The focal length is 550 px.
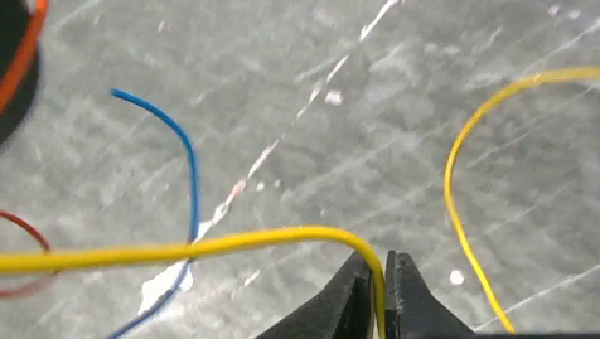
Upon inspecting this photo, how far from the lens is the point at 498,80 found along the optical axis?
26.9cm

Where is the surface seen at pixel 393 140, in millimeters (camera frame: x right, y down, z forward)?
(49, -15, 280)

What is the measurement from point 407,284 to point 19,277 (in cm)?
28.1

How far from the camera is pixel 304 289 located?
0.285m

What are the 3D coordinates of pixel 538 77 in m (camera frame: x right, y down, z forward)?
(0.121, -0.047, 0.263)

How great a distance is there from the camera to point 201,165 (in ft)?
1.007

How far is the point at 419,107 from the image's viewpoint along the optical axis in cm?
27.8

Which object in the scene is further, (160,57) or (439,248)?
(160,57)

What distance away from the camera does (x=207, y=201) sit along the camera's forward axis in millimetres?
304

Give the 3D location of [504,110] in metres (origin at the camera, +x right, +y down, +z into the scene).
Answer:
(0.104, -0.031, 0.266)

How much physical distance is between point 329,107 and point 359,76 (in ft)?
0.075

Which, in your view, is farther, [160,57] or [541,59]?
[160,57]

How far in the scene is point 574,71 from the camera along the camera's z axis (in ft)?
0.849

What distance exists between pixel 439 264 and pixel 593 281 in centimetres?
7.6

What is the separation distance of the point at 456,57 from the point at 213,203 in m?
0.149

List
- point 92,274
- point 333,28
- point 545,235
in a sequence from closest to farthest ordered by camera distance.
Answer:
point 545,235
point 333,28
point 92,274

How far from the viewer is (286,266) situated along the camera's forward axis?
288 mm

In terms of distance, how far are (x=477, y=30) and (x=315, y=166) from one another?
109 mm

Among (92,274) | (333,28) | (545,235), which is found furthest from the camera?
(92,274)

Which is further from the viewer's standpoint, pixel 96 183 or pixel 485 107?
pixel 96 183

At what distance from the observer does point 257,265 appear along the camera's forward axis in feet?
0.959

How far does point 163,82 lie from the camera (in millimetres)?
318

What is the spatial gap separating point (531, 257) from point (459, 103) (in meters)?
0.086
